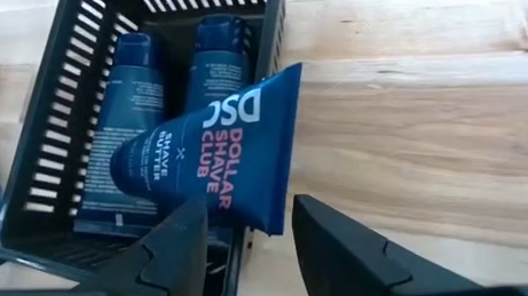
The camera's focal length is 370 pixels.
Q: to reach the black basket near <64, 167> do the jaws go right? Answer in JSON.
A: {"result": false}
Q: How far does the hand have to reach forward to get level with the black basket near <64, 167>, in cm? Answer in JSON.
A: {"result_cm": 7.0}
